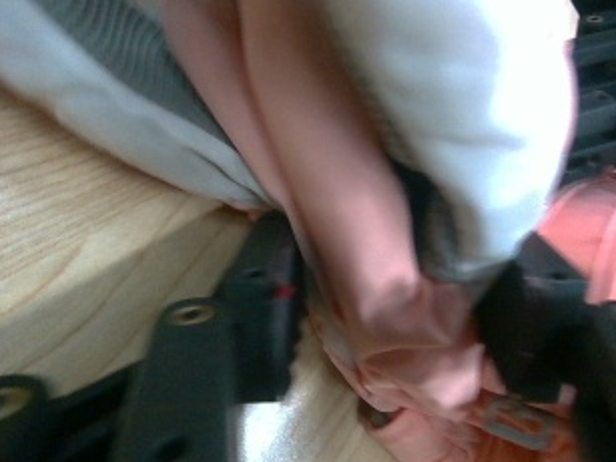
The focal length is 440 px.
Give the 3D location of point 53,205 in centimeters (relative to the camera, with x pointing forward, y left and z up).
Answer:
(9.1, 5.1, 0.5)

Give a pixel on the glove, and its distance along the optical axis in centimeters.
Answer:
(342,189), 7.5 centimeters

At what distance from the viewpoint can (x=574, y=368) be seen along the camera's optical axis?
0.220 ft

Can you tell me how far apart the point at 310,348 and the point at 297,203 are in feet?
0.152

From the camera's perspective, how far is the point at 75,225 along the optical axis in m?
0.092

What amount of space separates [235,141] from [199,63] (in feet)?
0.049

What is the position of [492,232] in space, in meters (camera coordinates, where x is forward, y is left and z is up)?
(0.072, -0.032, 0.000)

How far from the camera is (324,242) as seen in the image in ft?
0.263

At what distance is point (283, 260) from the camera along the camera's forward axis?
0.256ft

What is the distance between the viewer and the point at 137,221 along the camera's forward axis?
99mm

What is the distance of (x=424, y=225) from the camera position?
0.078 metres

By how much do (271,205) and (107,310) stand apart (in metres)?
0.039

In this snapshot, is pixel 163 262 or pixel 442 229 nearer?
pixel 442 229

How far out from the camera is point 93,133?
0.083 metres

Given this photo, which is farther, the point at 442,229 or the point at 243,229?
the point at 243,229

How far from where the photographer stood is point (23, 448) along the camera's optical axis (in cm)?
5.3

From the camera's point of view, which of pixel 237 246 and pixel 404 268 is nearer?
pixel 404 268

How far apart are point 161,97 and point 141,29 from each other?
0.014 m
